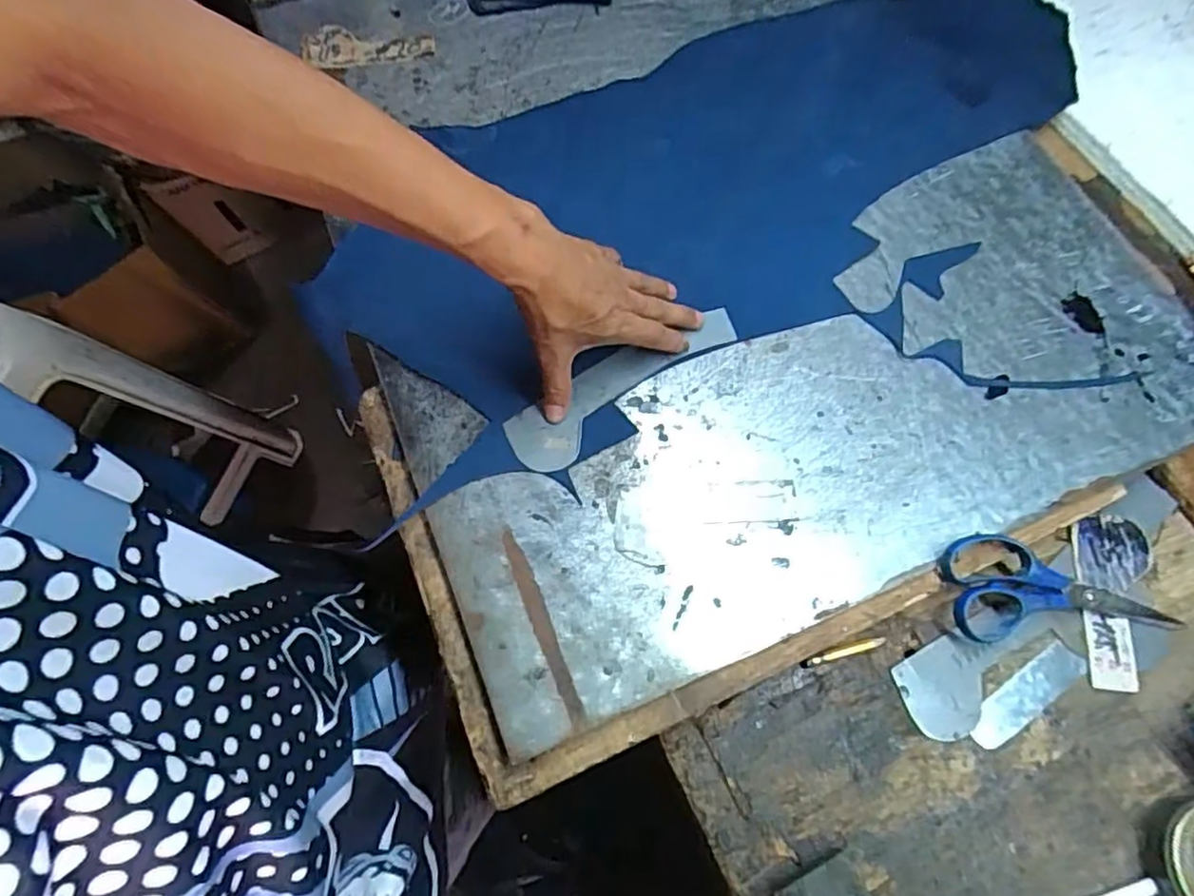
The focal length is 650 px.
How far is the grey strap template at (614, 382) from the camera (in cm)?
50.9
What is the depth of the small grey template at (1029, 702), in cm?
44.5
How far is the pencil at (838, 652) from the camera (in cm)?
45.3
